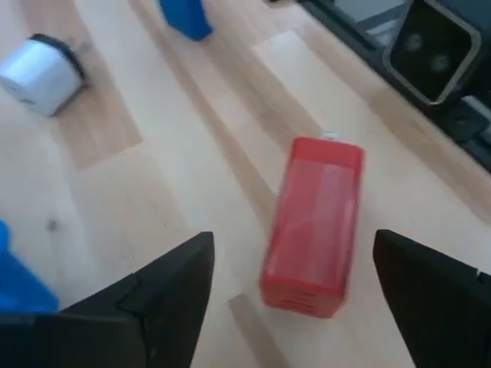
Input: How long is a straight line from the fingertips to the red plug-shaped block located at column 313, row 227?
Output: 0.8 cm
